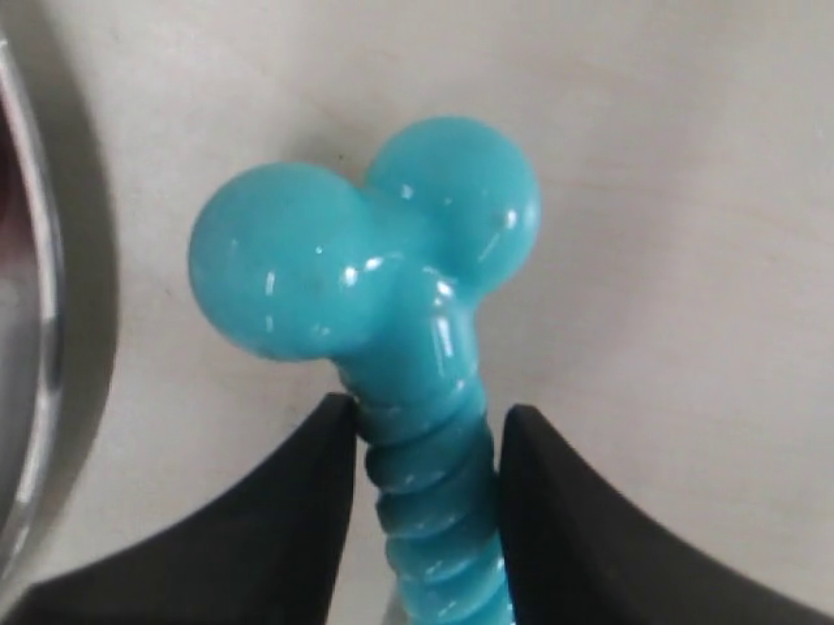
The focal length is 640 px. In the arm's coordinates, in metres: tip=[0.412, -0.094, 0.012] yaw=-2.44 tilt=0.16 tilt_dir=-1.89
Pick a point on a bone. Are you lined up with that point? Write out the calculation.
Bone: pixel (365, 259)
Spot straight below the gripper: (423, 467)
Gap right in the picture ≈ -0.011 m
Gap up in the picture ≈ 0.042 m
Picture right, in the arm's axes = (cos(yaw), sin(yaw)) = (cos(-2.44), sin(-2.44)) = (-0.764, -0.645)
Picture up, in the arm's axes = (-sin(yaw), cos(yaw)) = (0.645, -0.764)
Move = gap right * picture right + gap up * picture up = -0.011 * (-0.764, -0.645) + 0.042 * (0.645, -0.764) = (0.035, -0.025) m
New position = tip + move = (0.412, -0.094) + (0.035, -0.025) = (0.447, -0.119) m
Length of the move = sqrt(0.035^2 + (-0.025)^2) = 0.043 m
Lined up (within 0.02 m)? 0.043 >= 0.02, so no
